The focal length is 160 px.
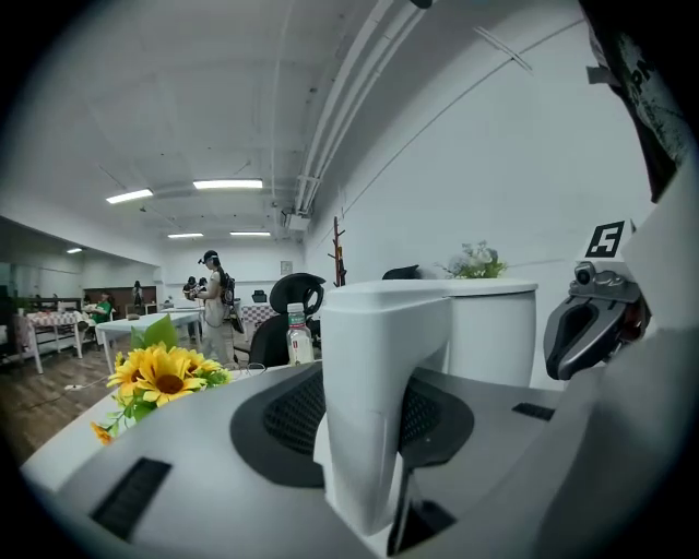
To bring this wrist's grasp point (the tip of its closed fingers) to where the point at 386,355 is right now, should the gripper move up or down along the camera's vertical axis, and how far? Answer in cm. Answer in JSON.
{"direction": "up", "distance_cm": 2.8}

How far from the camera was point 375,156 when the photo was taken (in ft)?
5.015

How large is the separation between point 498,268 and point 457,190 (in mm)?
665

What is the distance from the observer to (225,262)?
185.00 inches

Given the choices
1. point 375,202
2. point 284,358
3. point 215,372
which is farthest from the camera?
point 375,202

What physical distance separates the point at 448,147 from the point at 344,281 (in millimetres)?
1337

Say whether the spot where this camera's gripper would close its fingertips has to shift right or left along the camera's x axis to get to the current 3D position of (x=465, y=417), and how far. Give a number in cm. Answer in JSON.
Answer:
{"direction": "right", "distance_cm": 3.0}

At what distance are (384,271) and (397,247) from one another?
281mm

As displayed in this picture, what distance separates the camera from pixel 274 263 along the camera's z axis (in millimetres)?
5120

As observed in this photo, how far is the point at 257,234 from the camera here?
4775 millimetres

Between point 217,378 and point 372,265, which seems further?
point 372,265

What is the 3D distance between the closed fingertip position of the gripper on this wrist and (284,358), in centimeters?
50.6

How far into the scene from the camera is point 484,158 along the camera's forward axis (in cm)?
60.9

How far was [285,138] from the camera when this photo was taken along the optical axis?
2.158 m

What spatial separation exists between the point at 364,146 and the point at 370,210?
2.822 ft

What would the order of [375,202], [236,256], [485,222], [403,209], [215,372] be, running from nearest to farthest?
1. [215,372]
2. [485,222]
3. [403,209]
4. [375,202]
5. [236,256]

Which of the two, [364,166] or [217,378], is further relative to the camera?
[364,166]

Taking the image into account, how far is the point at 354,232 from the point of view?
2.139 meters

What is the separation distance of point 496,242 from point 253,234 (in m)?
5.623

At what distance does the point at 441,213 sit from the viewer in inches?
37.04

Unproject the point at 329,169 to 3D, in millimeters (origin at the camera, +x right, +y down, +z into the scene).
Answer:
(-395, -2184, 2862)

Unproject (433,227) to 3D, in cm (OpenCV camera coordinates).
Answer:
(56.5, -36.3, 102.0)

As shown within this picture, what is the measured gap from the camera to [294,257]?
5.299m

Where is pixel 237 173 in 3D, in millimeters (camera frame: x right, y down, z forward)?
(-2315, -2243, 2670)

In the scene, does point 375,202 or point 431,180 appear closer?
point 431,180

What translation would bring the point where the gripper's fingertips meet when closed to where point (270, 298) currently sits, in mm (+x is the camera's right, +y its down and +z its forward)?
(-273, 5, 411)

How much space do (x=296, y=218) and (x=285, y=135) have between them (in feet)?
6.560
